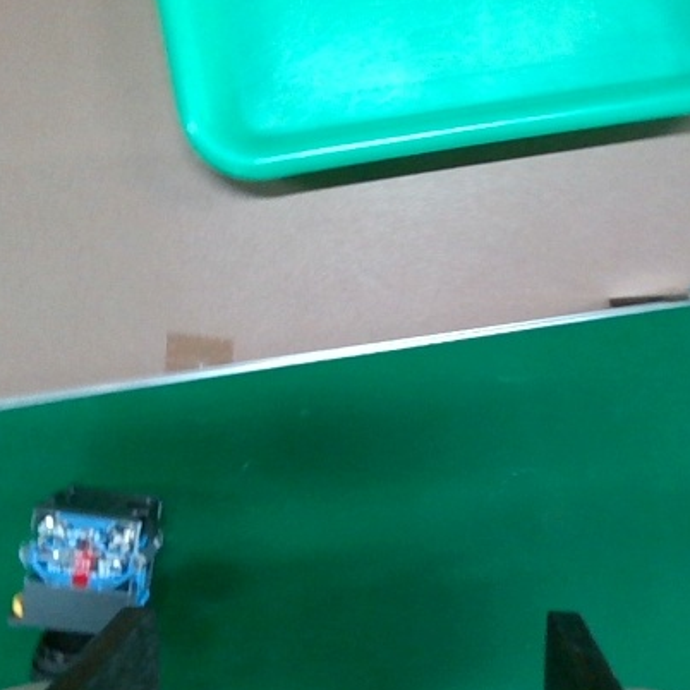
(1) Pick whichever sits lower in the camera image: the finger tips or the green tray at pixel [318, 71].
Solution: the finger tips
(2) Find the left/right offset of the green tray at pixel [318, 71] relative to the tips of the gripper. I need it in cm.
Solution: left 2.3 cm
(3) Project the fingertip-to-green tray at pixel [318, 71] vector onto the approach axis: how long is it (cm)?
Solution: roughly 14.0 cm
